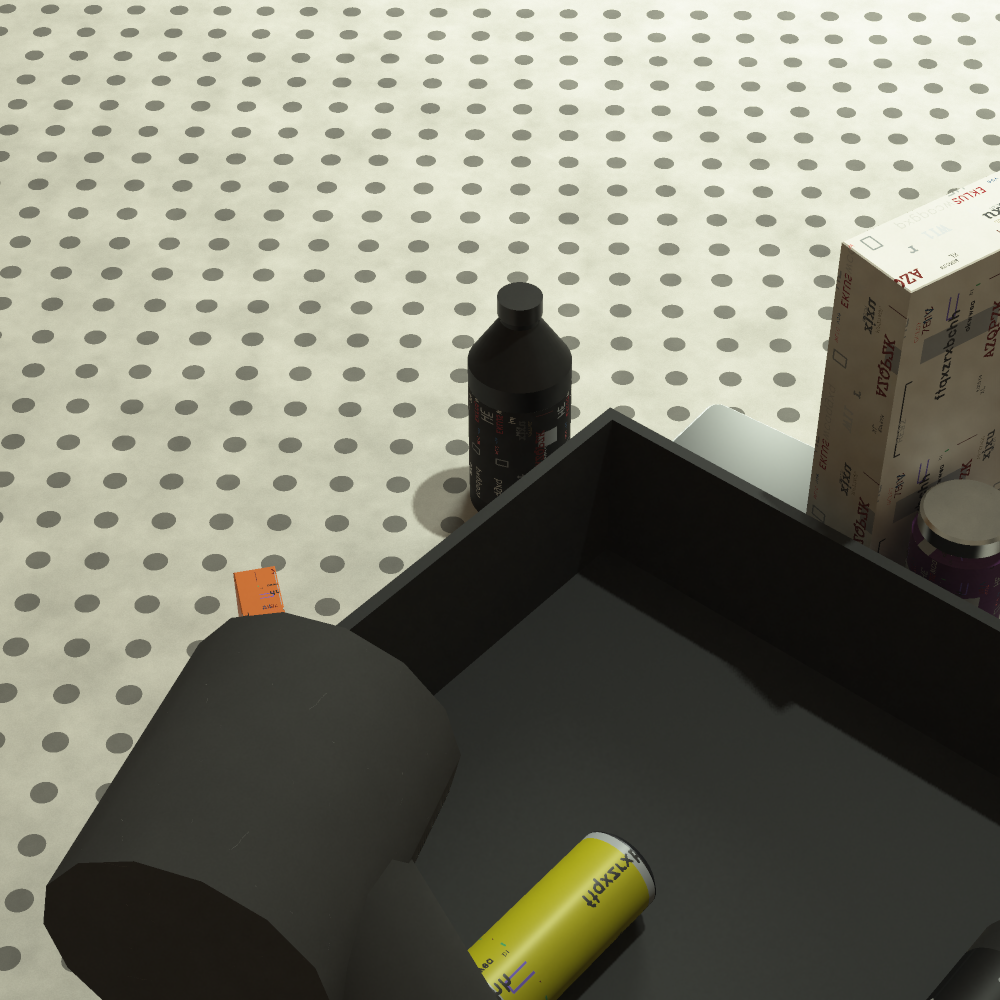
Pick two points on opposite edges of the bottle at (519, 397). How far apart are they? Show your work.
Physical span: about 6.8 cm
Endpoints: (468, 397), (570, 397)
Span in the image = 570 - 468 = 102 px
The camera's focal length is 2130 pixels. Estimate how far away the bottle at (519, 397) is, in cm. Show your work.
Distance from the camera = focal length * physical span / span in the image = 2130 * 6.8 / 102 = 142.0 cm
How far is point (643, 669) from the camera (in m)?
1.37
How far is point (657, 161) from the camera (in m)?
1.80
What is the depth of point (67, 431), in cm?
155.0
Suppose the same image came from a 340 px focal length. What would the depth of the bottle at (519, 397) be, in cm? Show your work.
Distance from the camera = focal length * physical span / span in the image = 340 * 6.8 / 102 = 22.7 cm
